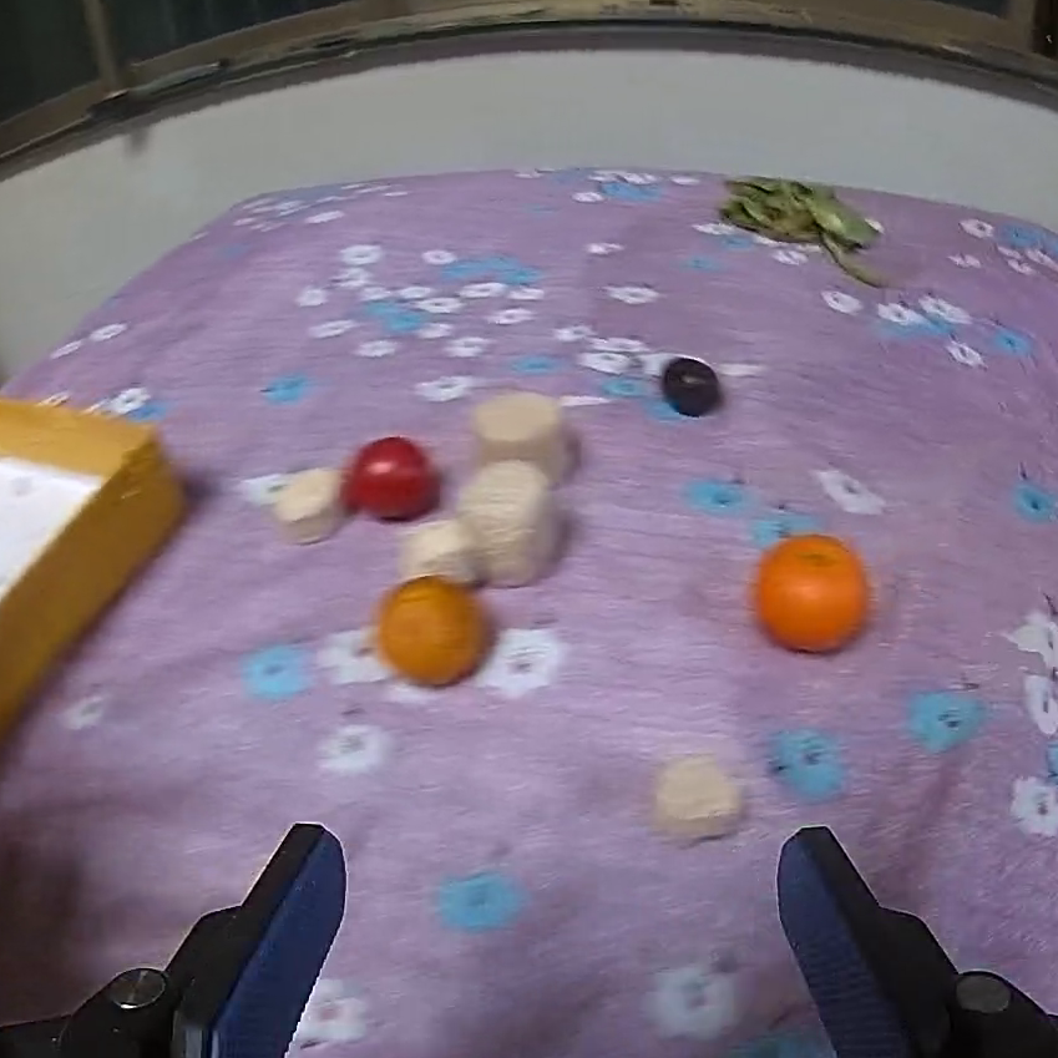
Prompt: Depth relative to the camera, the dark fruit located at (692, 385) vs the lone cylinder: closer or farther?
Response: farther

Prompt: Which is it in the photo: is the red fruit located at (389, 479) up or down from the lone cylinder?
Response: up

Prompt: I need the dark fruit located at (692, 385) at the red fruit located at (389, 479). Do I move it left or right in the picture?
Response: left

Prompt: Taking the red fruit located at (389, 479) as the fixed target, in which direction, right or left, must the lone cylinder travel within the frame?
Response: left

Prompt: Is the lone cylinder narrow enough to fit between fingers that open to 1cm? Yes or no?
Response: no

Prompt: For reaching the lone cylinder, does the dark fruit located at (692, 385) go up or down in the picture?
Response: down

